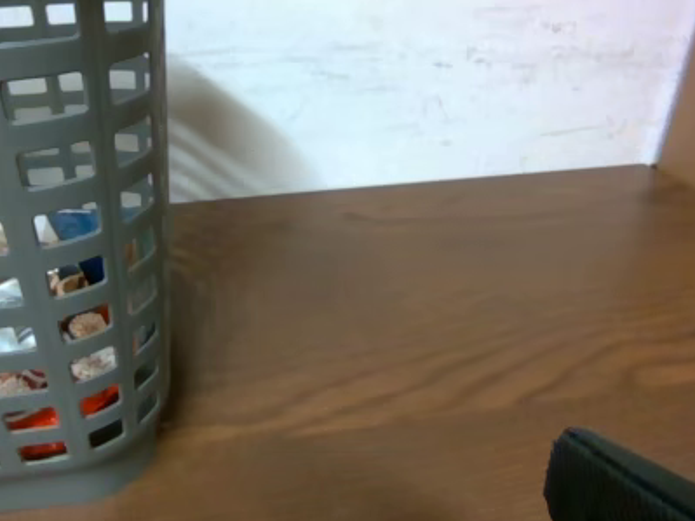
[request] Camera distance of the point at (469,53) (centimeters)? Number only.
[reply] 60.3
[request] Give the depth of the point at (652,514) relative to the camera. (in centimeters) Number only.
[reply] 7.5
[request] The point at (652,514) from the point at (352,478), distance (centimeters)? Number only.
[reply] 24.5
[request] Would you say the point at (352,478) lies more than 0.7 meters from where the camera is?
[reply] No.
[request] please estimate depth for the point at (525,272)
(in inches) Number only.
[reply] 19.6
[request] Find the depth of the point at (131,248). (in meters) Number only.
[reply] 0.235
